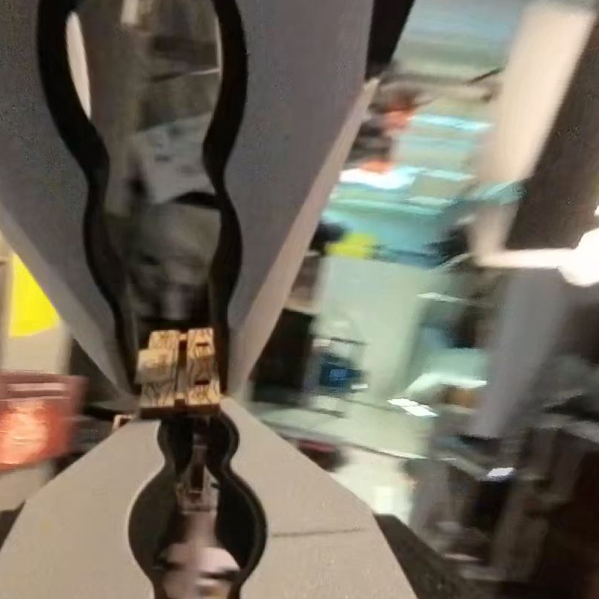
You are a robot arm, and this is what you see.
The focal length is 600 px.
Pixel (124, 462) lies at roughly 9.9 cm from the camera.
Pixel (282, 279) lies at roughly 11.7 cm from the camera.
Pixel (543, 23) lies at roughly 76.6 cm from the camera.
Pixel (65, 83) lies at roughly 10.3 cm from the camera.
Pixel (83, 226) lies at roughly 10.4 cm from the camera.
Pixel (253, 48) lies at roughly 9.7 cm from the camera.
